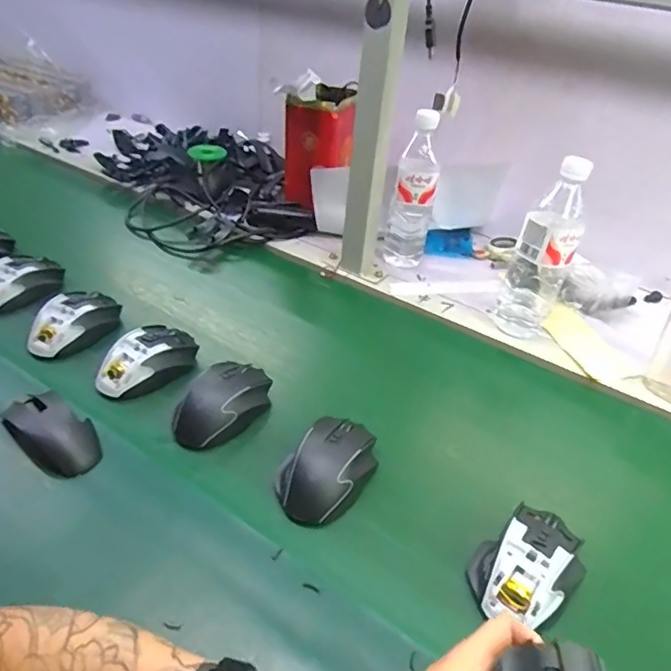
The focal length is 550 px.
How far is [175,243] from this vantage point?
844 mm

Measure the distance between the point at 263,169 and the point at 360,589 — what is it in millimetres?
777

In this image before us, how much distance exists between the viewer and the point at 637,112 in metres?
0.78

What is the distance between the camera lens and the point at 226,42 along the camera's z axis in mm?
1626

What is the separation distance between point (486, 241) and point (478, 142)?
0.521 feet

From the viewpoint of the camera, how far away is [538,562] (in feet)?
1.41

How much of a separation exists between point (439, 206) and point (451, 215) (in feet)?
0.08

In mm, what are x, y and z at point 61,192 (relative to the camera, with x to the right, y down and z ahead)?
(-665, -346, 1328)

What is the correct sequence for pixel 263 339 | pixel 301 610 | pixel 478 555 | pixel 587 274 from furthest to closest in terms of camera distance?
pixel 587 274, pixel 263 339, pixel 478 555, pixel 301 610

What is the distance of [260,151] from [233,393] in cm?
60.9

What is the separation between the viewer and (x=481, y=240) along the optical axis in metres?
0.92

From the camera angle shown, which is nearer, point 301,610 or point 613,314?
point 301,610

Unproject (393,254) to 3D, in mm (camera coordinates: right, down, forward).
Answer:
(91, -125, 848)

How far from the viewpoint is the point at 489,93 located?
80.9cm

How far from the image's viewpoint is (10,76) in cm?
108.7

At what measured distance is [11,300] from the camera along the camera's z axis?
67.5cm

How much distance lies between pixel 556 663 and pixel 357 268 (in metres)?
0.58

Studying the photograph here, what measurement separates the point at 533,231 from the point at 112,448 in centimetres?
51.7

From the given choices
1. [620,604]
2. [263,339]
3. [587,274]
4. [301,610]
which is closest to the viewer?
[301,610]

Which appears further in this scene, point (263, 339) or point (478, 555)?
point (263, 339)

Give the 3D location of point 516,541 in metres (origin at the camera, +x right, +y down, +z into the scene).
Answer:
(0.146, 0.167, 0.443)

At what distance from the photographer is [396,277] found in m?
0.81

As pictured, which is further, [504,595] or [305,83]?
[305,83]
